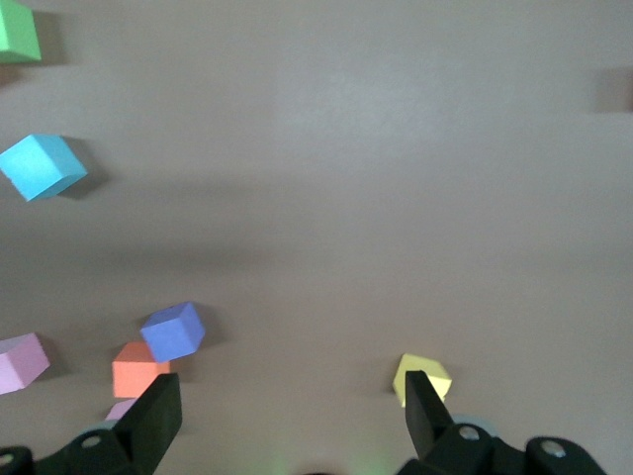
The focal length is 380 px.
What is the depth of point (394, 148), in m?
0.55
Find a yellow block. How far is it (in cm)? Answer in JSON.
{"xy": [409, 363], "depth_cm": 62.2}
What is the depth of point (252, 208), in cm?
56.0
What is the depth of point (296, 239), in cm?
57.5
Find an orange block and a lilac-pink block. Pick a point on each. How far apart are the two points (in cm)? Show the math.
Orange block: at (135, 366), depth ≈ 54.5 cm
Lilac-pink block: at (23, 356), depth ≈ 55.9 cm
Gap across the image ≈ 17.3 cm
Depth gap = 55.9 − 54.5 = 1.4 cm
Distance = √(gap across the image² + depth gap²) = √(17.3² + 1.4²) = 17.4 cm
